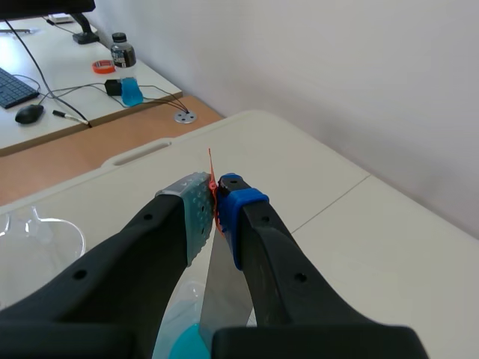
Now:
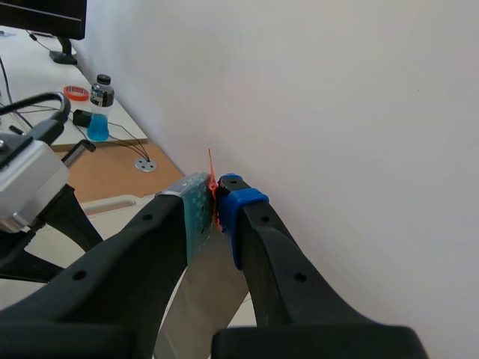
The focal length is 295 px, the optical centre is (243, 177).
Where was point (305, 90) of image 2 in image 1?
out of view
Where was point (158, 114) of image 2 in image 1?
[184, 61]
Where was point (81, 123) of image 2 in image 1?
[114, 93]
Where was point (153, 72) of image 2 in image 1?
[167, 17]
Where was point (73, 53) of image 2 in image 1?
[94, 30]
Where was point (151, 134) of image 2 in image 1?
[184, 86]
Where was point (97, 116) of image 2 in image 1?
[126, 80]
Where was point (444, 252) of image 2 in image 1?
out of view
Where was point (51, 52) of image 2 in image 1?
[74, 35]
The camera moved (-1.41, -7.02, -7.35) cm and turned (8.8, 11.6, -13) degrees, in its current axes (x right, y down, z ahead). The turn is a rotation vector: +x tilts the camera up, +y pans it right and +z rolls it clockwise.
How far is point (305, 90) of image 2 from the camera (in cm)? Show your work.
Match in image 1: out of view, so can't triangulate
Estimated depth ≈ 65.6 cm
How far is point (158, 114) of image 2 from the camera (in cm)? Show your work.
Match in image 1: (184, 61)
Lens distortion: small
Without the rotation = (184, 61) rotated by (-8.8, -11.6, 13) degrees = (147, 89)
Disparity in y = 89 − 114 = -25 px
Pixels from centre = 89 − 177 = -88 px
Depth = (focal length × move down − pixels from centre × move ahead) ÷ disparity = (295 × (-7.02) − (-88) × (-7.35)) ÷ (-25) = (-2070.9 − 646.8) ÷ (-25) = -2717.7 ÷ (-25) = 108.7 cm
